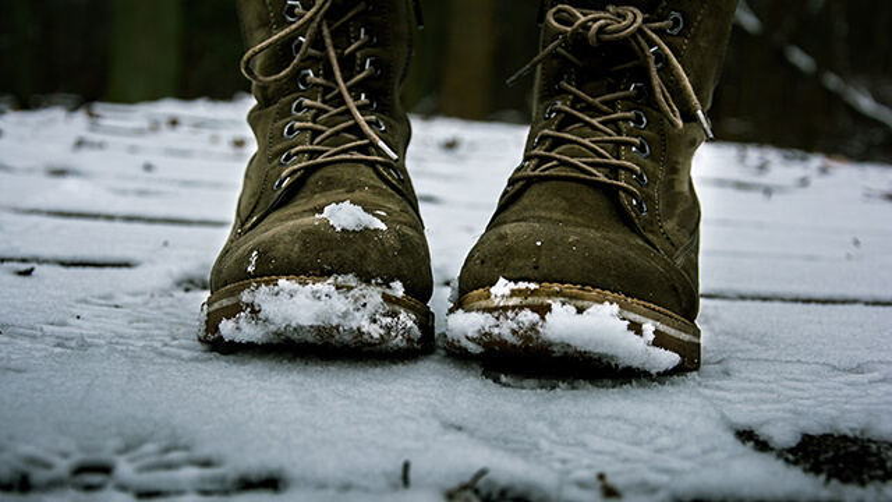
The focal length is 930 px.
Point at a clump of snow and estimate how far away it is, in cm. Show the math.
Pixel: (566, 335)
Opposite edges: (446, 321), (678, 354)
Apparent size = √((678 − 446)² + (354 − 321)²) = 234 px
Actual size ≈ 9.9 cm
Depth = focal length × actual size / apparent size = 930 × 9.9 / 234 = 39.3 cm
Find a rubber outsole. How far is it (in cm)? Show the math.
Pixel: (580, 300)
Opposite edges: (455, 308), (700, 333)
Apparent size = √((700 − 455)² + (333 − 308)²) = 246 px
Actual size ≈ 10.7 cm
Depth = focal length × actual size / apparent size = 930 × 10.7 / 246 = 40.5 cm
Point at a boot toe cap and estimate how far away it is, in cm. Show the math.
Pixel: (579, 264)
Opposite edges: (473, 250), (696, 289)
Apparent size = √((696 − 473)² + (289 − 250)²) = 226 px
Actual size ≈ 10.3 cm
Depth = focal length × actual size / apparent size = 930 × 10.3 / 226 = 42.4 cm
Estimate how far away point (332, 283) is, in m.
0.408
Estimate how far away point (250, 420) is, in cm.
35.2
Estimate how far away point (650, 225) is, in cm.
46.6
